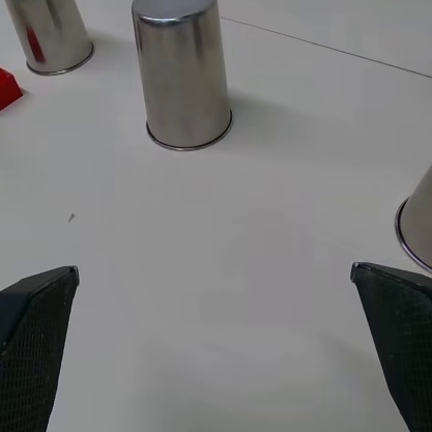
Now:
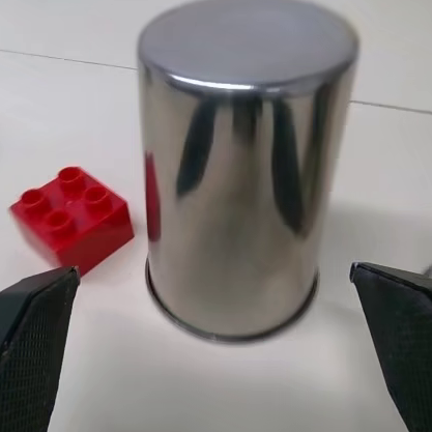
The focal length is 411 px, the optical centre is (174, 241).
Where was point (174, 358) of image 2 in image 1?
[246, 201]
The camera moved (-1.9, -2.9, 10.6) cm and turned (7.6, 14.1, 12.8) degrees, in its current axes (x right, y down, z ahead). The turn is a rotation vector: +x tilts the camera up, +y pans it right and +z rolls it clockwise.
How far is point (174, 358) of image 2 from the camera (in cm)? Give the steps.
Match in image 1: (246, 201)
Lens distortion: small
Corrected for the turn = (246, 201) rotated by (-7.6, -14.1, -12.8) degrees = (140, 252)
Shift in y = 252 − 358 = -106 px
Pixels from centre = 252 − 241 = 11 px
Depth = (focal length × move down − pixels from centre × move ahead) / shift = (411 × (-2.9) − 11 × 10.6) / (-106) = (-1191.9 − 116.6) / (-106) = -1308.5 / (-106) = 12.3 cm
